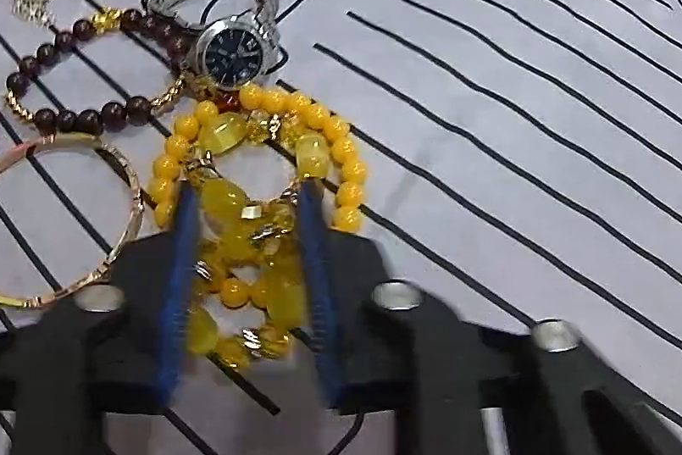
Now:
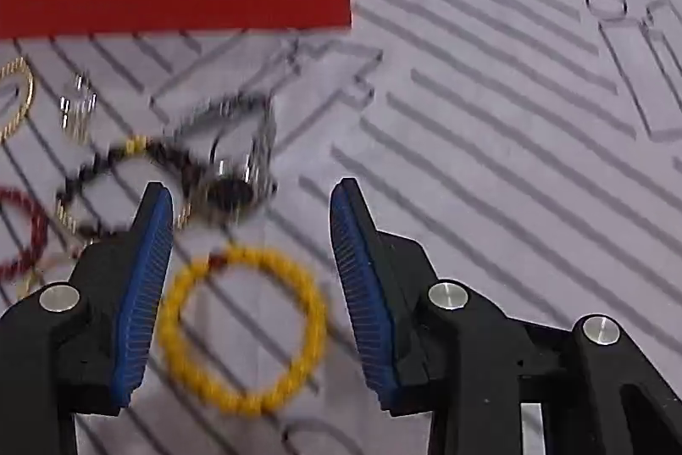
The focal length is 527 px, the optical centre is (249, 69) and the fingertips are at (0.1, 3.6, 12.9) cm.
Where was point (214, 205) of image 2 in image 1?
[212, 77]
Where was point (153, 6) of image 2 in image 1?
out of view
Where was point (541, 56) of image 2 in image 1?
out of view
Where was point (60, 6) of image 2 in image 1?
out of view
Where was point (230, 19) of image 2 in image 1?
out of view
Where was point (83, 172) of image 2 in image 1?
[40, 56]
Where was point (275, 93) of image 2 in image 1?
out of view
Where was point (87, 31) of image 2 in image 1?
out of view
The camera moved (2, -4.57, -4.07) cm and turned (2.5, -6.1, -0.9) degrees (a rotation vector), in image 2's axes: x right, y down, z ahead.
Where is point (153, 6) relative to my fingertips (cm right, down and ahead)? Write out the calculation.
Match in image 1: out of view, so can't triangulate
Depth by eye: about 27.1 cm
Right of the camera = (x - centre x) * depth / focal length = (153 - 249) * 27.1 / 527 = -4.9 cm
Down from the camera = (y - centre y) * depth / focal length = (6 - 69) * 27.1 / 527 = -3.2 cm
Offset = (right, down, depth) - fingertips = (-4.9, -3.2, 27.1) - (0.1, 3.6, 12.9) = (-5.0, -6.8, 14.2) cm
Between the fingers? no
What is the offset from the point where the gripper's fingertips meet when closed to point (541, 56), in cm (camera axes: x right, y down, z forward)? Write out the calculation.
Match in image 1: out of view, so can't triangulate
Depth by eye: about 23.1 cm
Right of the camera: about 14.4 cm
Down from the camera: about -0.7 cm
Offset = (right, down, depth) - fingertips = (14.4, -0.7, 23.1) - (0.1, 3.6, 12.9) = (14.3, -4.3, 10.2) cm
Between the fingers? no
